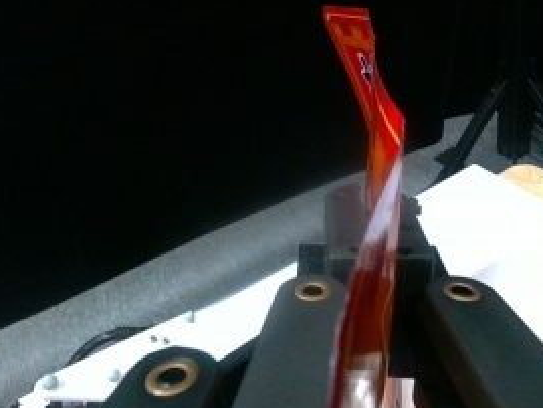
<question>Find out if pixel 33,9 is farther than 1 meter from the camera
True or false?</question>
<answer>False</answer>
<question>Find out if pixel 406,57 is farther than 0.9 meters from the camera
True or false?</question>
<answer>True</answer>
<question>Find out if pixel 529,144 is farther than 3 meters from the camera
True or false?</question>
<answer>False</answer>
<question>Find out if pixel 410,91 is farther than 3 meters from the camera
True or false?</question>
<answer>False</answer>
<question>Find out if pixel 447,63 is farther than 0.88 meters from the camera
True or false?</question>
<answer>True</answer>
<question>Find out if pixel 432,9 is farther than 0.5 meters from the camera
True or false?</question>
<answer>True</answer>
